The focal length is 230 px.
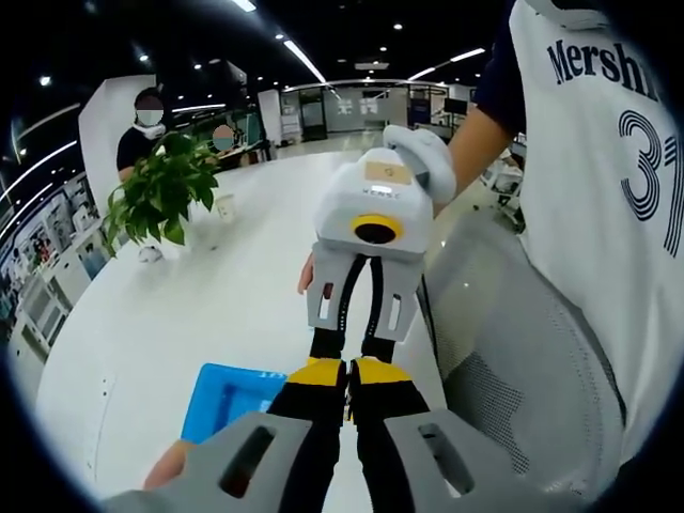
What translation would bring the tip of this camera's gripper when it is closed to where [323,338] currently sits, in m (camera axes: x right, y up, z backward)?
(-0.020, 0.002, -0.035)

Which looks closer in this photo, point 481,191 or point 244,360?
point 244,360

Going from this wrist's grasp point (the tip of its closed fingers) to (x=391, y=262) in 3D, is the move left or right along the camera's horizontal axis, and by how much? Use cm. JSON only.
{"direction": "right", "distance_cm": 3.0}

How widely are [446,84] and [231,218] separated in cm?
647.5

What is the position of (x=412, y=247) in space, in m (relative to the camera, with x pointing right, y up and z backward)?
(0.041, 0.006, -0.137)

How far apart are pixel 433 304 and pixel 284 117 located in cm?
646.1

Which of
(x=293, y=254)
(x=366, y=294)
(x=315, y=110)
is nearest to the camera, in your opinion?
(x=366, y=294)

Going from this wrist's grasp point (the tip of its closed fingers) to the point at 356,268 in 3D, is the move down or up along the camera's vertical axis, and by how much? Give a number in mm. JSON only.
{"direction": "up", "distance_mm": 50}

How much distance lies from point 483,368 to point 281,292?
35.4cm

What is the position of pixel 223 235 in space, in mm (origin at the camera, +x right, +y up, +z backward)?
(-365, 65, -602)

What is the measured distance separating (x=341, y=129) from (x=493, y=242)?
20.159 ft

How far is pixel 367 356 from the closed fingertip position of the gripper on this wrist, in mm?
33

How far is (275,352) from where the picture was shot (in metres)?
0.295

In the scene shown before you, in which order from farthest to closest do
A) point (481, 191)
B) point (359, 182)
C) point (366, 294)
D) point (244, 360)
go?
point (481, 191) → point (366, 294) → point (244, 360) → point (359, 182)

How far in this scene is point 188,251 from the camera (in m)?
0.548

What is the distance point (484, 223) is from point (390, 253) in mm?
196

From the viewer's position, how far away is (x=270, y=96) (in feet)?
15.391

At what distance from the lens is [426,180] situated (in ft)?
0.407

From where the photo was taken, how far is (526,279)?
202 millimetres

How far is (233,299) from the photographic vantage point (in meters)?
0.387

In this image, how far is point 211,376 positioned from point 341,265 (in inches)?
9.07

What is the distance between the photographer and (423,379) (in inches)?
9.60

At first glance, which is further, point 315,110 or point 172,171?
point 315,110

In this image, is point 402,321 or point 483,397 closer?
point 402,321

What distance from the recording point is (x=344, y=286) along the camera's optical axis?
16.3 centimetres

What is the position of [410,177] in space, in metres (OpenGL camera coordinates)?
(0.035, 0.043, -0.114)

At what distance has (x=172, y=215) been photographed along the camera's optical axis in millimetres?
418
